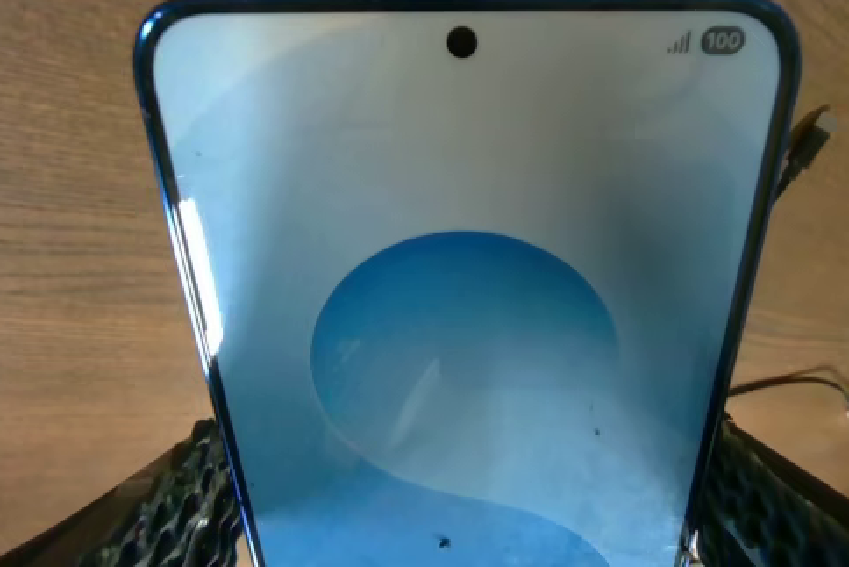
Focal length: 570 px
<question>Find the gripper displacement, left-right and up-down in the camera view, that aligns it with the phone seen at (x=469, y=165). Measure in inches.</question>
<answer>right: 0.0 inches, up: 2.0 inches</answer>
